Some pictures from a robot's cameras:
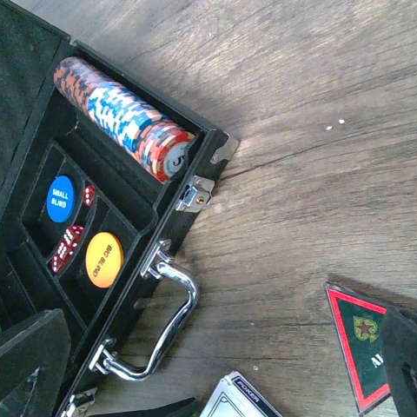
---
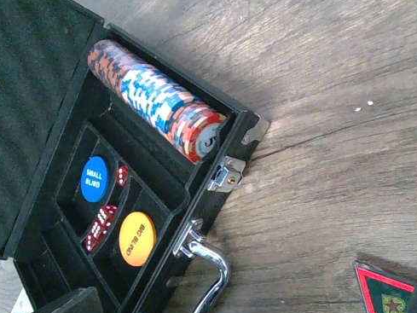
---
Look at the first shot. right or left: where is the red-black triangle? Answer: right
